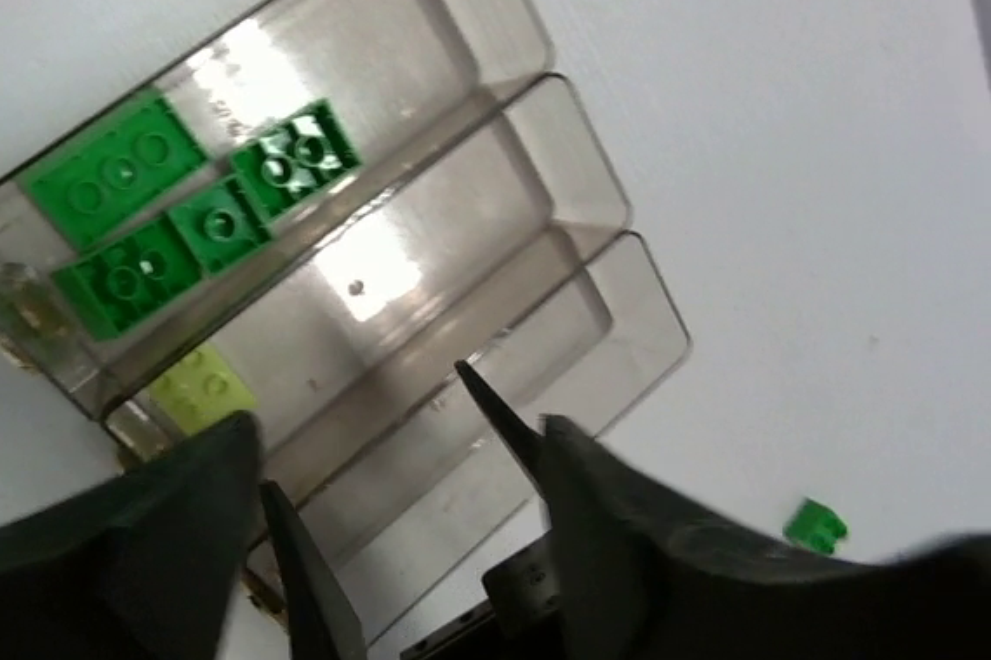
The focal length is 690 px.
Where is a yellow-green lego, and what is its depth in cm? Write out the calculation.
Location: (200, 389)
Edge pixels: (171, 419), (232, 371)
Size in the image = sqrt((232 - 171)^2 + (419 - 371)^2) = 78 px
Real size: about 3.2 cm
Depth = focal length * real size / size in the image = 690 * 3.2 / 78 = 28.3 cm
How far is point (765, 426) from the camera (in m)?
0.46
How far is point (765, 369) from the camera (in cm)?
45.1
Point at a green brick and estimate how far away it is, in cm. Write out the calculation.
Location: (134, 153)
Edge pixels: (47, 216), (177, 121)
Size in the image = sqrt((177 - 47)^2 + (216 - 121)^2) = 161 px
Real size: about 6.3 cm
Depth = focal length * real size / size in the image = 690 * 6.3 / 161 = 27.0 cm
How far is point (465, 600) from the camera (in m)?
0.40
